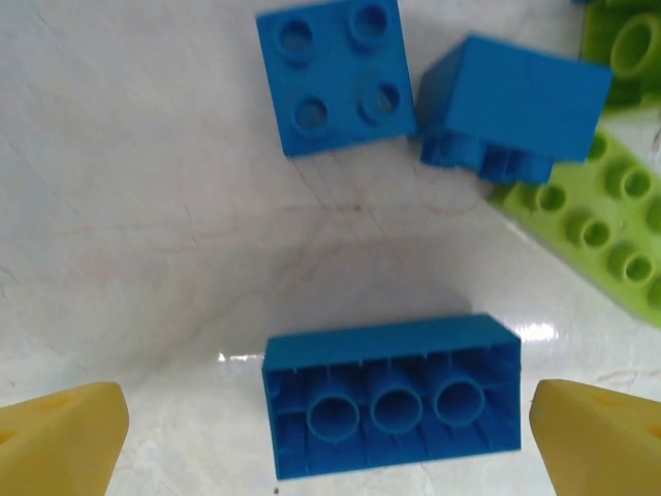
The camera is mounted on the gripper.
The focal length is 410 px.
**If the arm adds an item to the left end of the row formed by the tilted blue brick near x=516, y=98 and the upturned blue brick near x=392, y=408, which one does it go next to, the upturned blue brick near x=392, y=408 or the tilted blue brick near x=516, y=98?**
the upturned blue brick

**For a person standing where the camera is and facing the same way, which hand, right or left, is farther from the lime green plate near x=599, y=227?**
left

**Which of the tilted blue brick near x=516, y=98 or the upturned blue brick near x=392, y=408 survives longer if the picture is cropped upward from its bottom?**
the tilted blue brick

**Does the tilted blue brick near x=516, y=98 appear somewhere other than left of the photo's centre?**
yes

